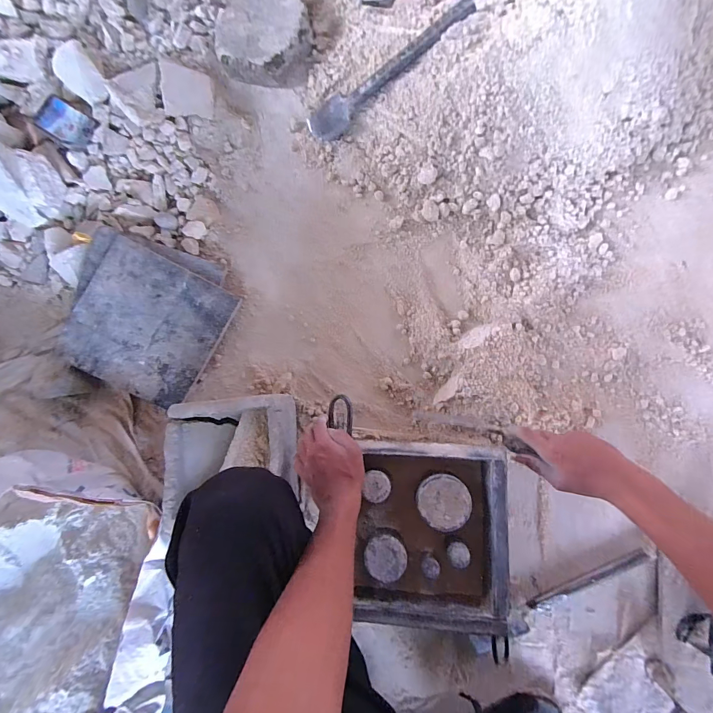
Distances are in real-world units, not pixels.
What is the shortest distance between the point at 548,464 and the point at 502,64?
60.4 centimetres

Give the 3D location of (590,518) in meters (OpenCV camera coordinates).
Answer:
(0.376, 0.260, 0.575)

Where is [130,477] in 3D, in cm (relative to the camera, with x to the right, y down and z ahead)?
(-43.1, 23.1, 68.4)

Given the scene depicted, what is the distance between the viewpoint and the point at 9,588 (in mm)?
643

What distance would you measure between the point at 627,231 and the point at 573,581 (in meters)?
0.596

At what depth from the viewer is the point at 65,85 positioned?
67.5cm

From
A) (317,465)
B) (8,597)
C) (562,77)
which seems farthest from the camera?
(8,597)

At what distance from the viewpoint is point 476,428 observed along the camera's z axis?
0.587m

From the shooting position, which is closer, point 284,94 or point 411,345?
point 411,345

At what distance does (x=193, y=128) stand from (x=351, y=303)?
1.593ft

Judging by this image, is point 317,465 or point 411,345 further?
point 411,345

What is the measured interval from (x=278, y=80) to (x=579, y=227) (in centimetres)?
64.6

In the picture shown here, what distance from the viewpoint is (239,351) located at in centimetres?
68.2

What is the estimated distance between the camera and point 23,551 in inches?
25.56

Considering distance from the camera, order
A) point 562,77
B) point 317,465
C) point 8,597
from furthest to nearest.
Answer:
point 8,597 → point 562,77 → point 317,465

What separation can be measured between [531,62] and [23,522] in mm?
1152

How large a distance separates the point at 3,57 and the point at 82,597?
0.983m

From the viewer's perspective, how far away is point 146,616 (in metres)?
0.558

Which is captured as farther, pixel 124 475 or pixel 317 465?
pixel 124 475

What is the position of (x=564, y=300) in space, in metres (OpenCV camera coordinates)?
(0.363, -0.098, 0.624)

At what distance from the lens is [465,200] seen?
645 millimetres

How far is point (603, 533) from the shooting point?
56.9 cm

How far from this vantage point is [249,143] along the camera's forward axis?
0.742 metres
